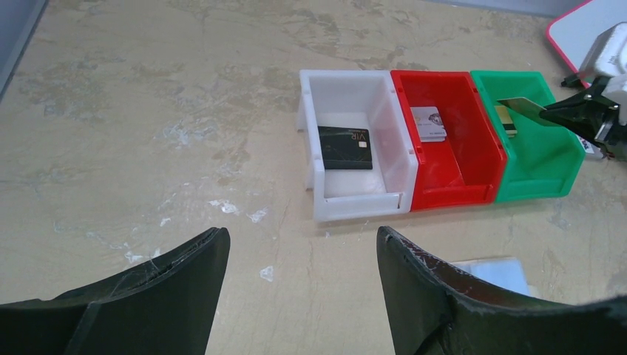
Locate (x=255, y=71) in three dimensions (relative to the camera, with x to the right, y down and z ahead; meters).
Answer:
(-0.095, -0.165, 0.479)

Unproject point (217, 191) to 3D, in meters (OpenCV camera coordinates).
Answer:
(-0.124, 0.013, 0.390)

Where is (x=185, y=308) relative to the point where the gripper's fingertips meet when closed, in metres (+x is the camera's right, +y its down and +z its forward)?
(-0.034, 0.015, -0.049)

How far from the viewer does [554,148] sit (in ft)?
1.450

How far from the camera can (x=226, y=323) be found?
13.03 inches

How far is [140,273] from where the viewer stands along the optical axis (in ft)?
0.286

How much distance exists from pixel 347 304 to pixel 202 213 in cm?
19.9

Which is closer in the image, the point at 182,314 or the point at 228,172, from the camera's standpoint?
the point at 182,314

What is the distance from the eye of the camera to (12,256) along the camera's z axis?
325mm

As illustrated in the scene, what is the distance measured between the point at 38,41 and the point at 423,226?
58.8 cm

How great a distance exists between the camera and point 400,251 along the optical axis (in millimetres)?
110

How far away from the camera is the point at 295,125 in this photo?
450mm

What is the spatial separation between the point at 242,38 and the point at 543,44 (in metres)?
0.583

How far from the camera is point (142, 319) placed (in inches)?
2.92

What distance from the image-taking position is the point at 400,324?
0.357 ft

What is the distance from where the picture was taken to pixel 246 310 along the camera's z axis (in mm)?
339

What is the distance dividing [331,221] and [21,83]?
439 millimetres

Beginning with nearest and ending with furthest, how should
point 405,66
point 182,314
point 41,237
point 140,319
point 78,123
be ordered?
point 140,319
point 182,314
point 41,237
point 78,123
point 405,66

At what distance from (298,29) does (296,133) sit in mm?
207

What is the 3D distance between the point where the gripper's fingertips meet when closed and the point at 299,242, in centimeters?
23.7

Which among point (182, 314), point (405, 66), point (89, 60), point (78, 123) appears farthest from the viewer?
point (405, 66)

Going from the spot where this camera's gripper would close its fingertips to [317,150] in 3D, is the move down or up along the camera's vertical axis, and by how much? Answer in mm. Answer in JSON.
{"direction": "up", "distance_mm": 58}

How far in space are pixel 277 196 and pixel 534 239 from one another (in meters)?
0.357

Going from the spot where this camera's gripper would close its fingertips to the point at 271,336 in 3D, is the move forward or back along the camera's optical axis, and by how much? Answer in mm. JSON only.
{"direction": "forward", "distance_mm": 185}

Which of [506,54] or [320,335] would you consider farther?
[506,54]

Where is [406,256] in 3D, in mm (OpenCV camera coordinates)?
(29, 25, 104)

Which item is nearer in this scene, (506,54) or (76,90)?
(76,90)
